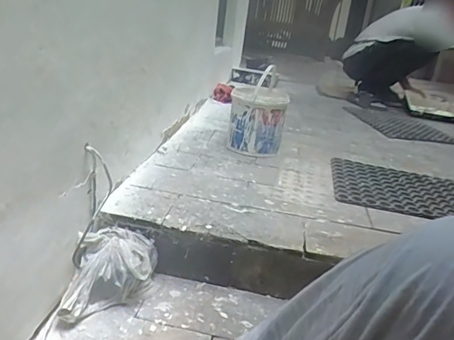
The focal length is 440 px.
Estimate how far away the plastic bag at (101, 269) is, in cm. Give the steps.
Opposite edges: (110, 227), (73, 323)
Physical size ≈ 20.0 cm
Size in the image = √((110 - 73)² + (323 - 227)²) = 103 px
Depth = focal length × physical size / size in the image = 440 × 20.0 / 103 = 85.4 cm
